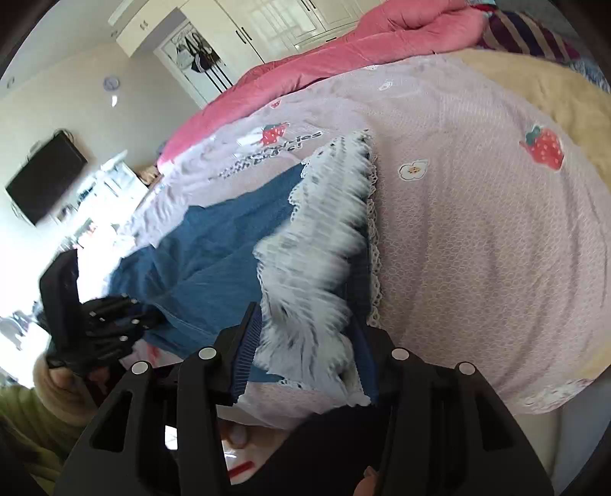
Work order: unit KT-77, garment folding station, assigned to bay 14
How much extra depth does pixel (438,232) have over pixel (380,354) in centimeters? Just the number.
5.7
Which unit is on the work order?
KT-77
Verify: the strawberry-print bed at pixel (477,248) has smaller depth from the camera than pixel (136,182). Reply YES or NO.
YES
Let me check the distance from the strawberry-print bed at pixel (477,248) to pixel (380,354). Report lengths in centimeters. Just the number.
9.7
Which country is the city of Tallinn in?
Estonia
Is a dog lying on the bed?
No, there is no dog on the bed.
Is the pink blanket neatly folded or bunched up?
Bunched up
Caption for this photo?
Grippers handling clothing on a bed
